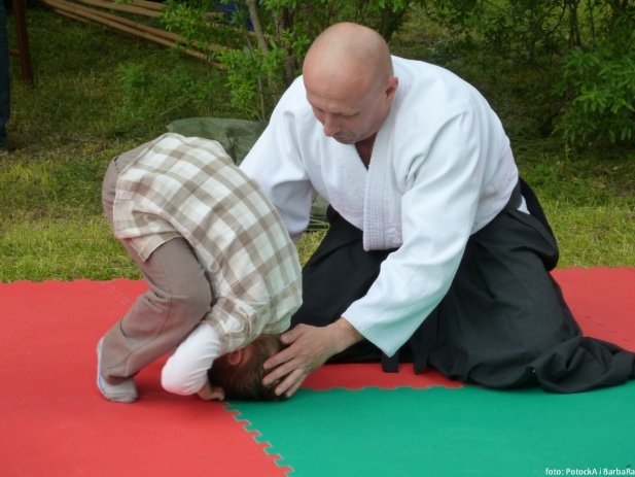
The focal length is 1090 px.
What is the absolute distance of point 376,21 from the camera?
6656 mm

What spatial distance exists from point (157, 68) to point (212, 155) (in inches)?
218

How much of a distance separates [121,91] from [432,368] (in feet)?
16.5

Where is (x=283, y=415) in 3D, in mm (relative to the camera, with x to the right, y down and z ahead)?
(-100, 522, 3211)

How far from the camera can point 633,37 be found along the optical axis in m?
6.01

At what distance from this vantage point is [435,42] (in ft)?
29.1

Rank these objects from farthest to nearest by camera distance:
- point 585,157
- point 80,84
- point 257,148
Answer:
point 80,84 → point 585,157 → point 257,148

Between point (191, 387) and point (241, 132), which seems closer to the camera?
point (191, 387)

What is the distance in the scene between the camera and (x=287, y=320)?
3234 mm

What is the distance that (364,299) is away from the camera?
3289mm

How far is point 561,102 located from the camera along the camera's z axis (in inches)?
279

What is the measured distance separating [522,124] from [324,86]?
4.23 metres

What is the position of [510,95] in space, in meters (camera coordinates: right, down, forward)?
(1.36, -1.00, 7.64)

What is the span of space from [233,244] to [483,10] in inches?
149

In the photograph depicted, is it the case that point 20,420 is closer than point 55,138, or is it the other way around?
point 20,420

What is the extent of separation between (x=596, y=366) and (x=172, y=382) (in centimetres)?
135

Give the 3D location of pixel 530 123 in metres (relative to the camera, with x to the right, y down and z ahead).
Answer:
(1.40, -0.76, 7.16)

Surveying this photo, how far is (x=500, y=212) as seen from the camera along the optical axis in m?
3.65

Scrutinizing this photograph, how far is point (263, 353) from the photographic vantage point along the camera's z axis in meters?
3.22

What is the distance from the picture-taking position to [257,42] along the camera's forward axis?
6.66 meters

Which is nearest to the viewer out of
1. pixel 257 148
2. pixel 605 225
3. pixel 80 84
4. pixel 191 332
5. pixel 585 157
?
pixel 191 332

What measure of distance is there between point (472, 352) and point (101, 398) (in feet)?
3.88

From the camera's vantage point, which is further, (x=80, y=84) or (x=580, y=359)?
(x=80, y=84)
